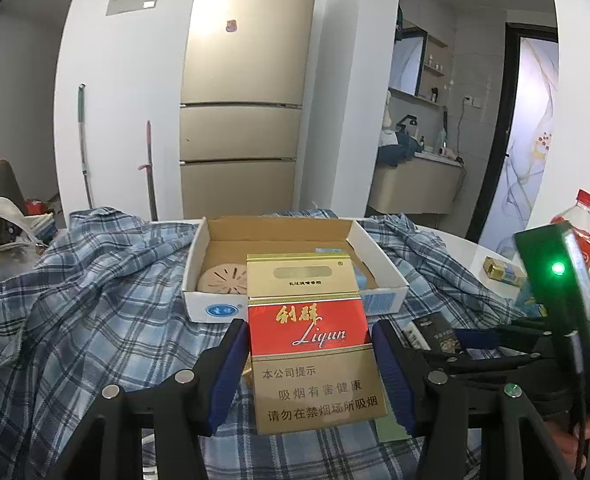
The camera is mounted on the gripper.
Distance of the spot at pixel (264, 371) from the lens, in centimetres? 10.3 centimetres.
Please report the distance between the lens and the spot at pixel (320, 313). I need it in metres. Estimated at 0.120 metres.
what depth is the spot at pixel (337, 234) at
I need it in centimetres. Roughly 43.9 centimetres from the viewpoint.
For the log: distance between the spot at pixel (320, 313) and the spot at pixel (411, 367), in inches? 2.0 inches
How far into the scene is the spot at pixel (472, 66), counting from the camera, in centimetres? Approximately 148.6 centimetres.
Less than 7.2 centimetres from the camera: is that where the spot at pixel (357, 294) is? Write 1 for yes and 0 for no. 0
